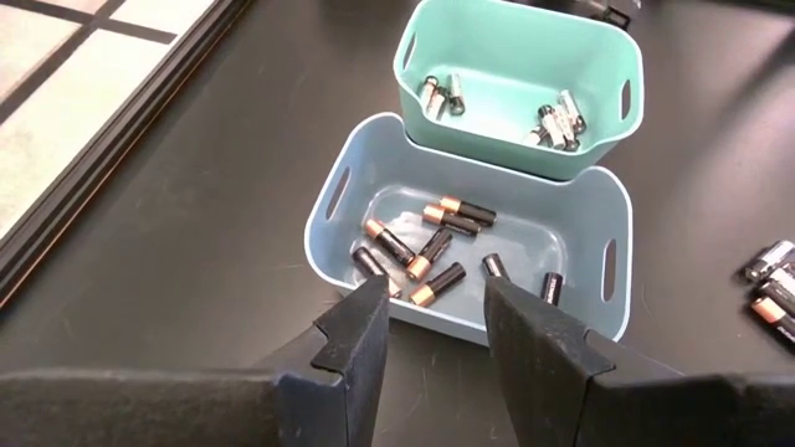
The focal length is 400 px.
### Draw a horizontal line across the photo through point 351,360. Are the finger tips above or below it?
In the photo, the finger tips are above point 351,360.

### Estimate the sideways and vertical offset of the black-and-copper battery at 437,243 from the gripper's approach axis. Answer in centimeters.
It's 1.8cm right and 6.7cm down in the gripper's frame.

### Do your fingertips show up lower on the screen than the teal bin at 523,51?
Yes.

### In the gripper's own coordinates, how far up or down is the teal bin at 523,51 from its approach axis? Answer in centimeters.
The up/down move of the end effector in its own frame that lines it up with the teal bin at 523,51 is 8.5cm up.

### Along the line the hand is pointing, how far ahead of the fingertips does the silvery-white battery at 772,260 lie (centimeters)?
That'd be 20.4cm.

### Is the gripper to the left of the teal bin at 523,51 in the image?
yes

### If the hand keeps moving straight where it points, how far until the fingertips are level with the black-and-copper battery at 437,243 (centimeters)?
Around 20.3cm forward.

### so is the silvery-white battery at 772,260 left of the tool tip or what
no

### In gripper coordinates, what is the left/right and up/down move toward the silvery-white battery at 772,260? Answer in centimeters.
The sideways and vertical offset from the gripper's axis to the silvery-white battery at 772,260 is 29.5cm right and 8.2cm down.

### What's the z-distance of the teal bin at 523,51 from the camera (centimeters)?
Approximately 40.4cm.

